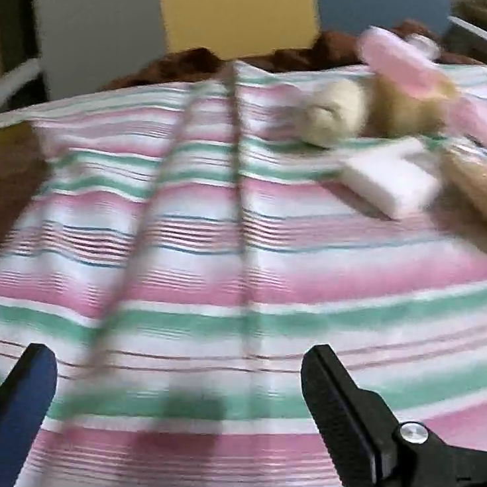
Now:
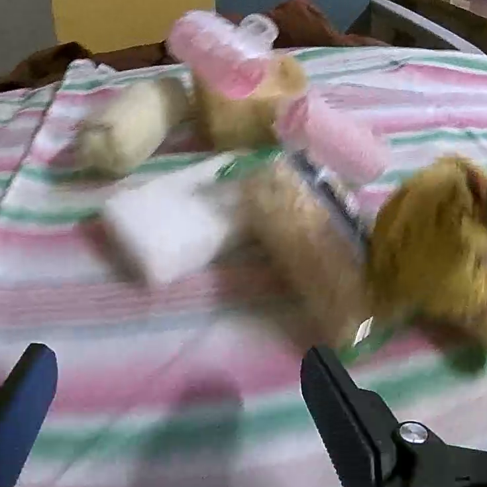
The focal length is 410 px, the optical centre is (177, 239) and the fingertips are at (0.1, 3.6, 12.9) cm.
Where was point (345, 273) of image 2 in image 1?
out of view
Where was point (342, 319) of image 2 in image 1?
out of view
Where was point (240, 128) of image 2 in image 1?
[415, 120]
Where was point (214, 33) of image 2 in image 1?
[399, 46]
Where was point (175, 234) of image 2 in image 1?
[408, 183]
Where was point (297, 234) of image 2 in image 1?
[485, 184]
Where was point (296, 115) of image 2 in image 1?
[461, 111]
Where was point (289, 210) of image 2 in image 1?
[477, 169]
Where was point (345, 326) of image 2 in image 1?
out of view
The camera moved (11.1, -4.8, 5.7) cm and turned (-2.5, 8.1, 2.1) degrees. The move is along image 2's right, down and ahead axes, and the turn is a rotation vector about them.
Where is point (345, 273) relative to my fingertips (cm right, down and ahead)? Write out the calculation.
Same point in image 1: out of view, so can't triangulate
Estimated depth ≈ 15.3 cm
Right of the camera ≈ 6.7 cm
Down from the camera ≈ 1.3 cm
Offset = (right, down, depth) − fingertips = (6.7, 1.3, 15.3) − (0.1, 3.6, 12.9) = (6.6, -2.3, 2.4) cm
Is that point where the fingertips would close? no
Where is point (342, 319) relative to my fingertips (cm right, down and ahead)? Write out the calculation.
Same point in image 1: out of view, so can't triangulate
Estimated depth ≈ 14.3 cm
Right of the camera ≈ 6.2 cm
Down from the camera ≈ 3.0 cm
Offset = (right, down, depth) − fingertips = (6.2, 3.0, 14.3) − (0.1, 3.6, 12.9) = (6.1, -0.6, 1.4) cm
Is that point where the fingertips would close? no
